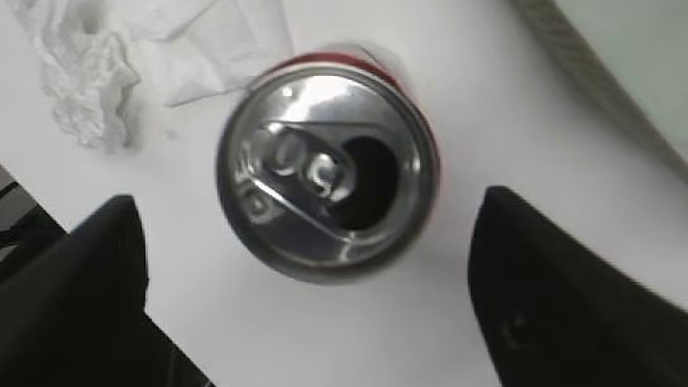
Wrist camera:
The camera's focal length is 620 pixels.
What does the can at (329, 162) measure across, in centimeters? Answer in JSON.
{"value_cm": 5.3}

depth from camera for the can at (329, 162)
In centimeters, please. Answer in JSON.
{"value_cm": 14.6}

